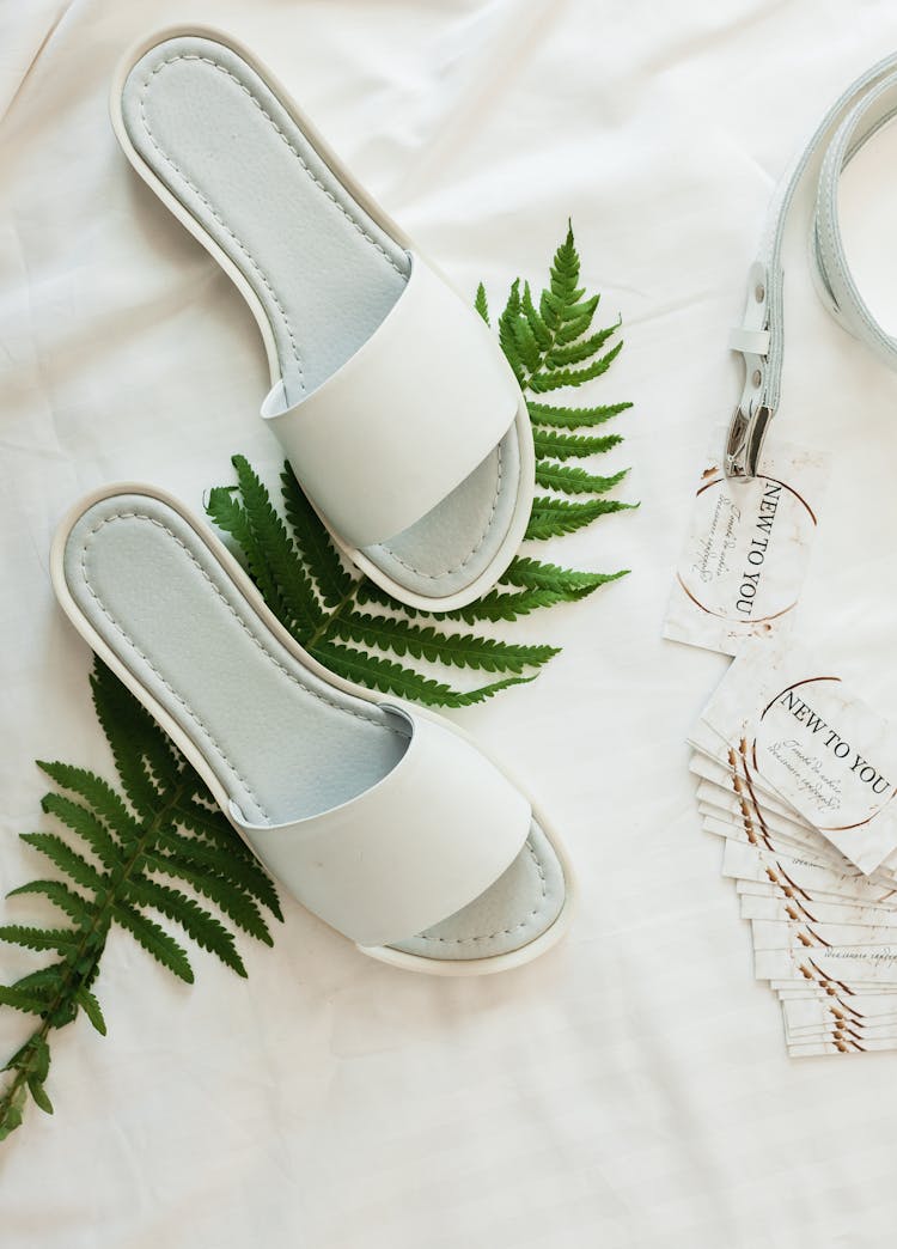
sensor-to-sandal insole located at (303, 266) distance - 0.683 m
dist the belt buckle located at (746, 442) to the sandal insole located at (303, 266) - 0.187 m
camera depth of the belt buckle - 0.682 m
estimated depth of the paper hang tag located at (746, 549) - 0.687 m
